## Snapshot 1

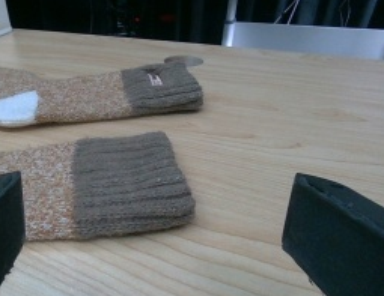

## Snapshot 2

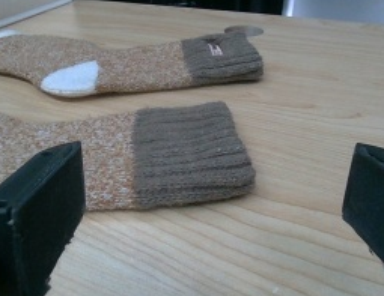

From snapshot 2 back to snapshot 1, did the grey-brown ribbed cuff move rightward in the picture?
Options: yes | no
no
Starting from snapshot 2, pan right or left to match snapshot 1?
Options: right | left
right
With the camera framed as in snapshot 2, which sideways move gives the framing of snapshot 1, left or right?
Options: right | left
right
